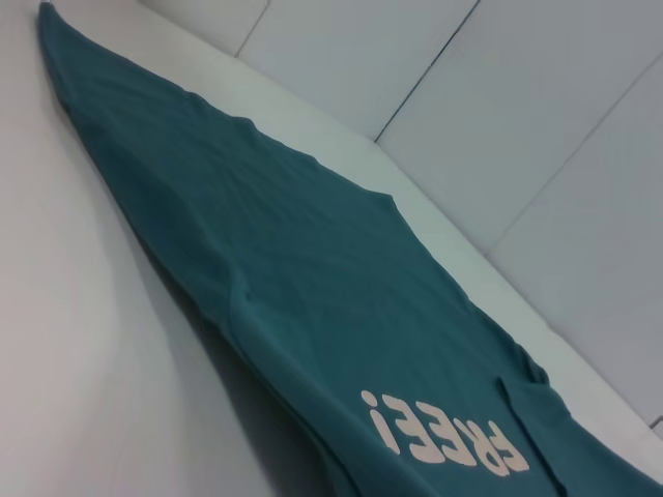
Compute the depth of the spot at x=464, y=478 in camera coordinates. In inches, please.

About 16.1 inches from the camera.

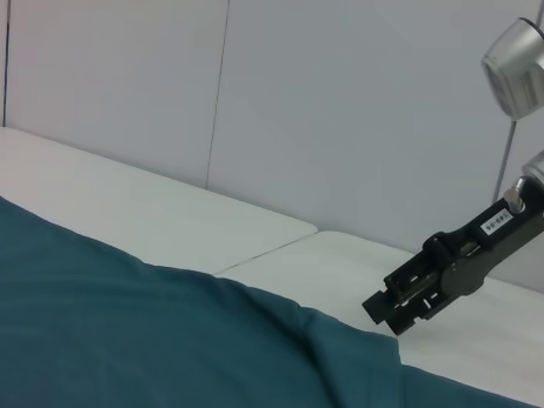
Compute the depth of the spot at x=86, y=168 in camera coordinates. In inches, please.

About 39.5 inches from the camera.

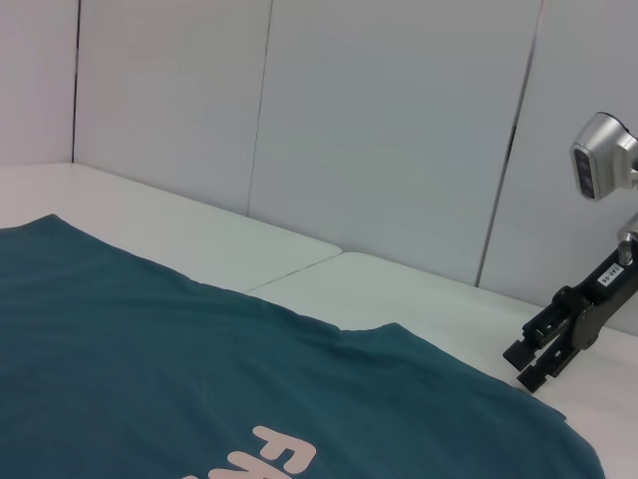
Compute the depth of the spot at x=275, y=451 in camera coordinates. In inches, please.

About 15.8 inches from the camera.

